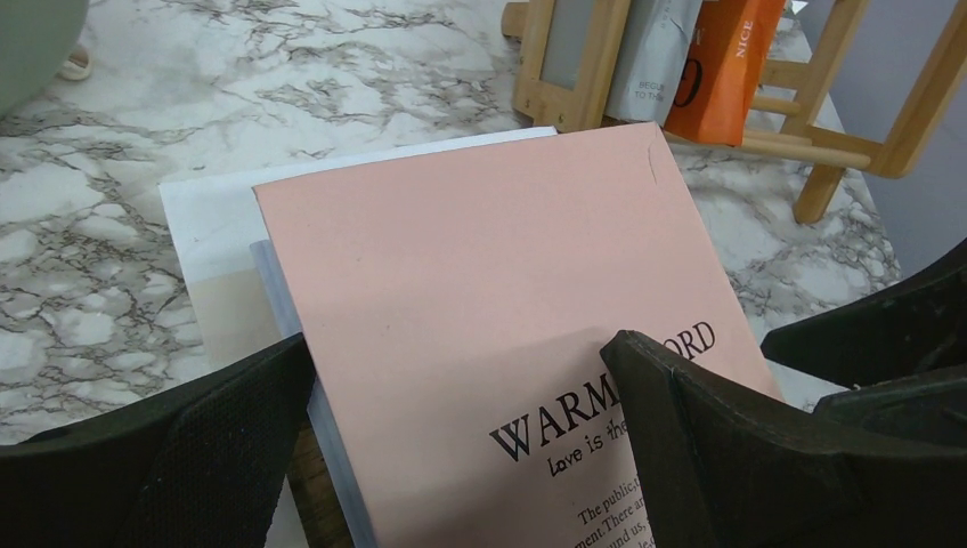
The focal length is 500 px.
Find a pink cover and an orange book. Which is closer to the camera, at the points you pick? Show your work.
Pink cover: pixel (474, 257), depth: about 13.8 cm
Orange book: pixel (733, 48), depth: about 31.1 cm
Comparison: 13.8 < 31.1
Answer: pink cover
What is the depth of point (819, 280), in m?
0.545
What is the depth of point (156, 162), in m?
0.351
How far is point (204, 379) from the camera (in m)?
0.103
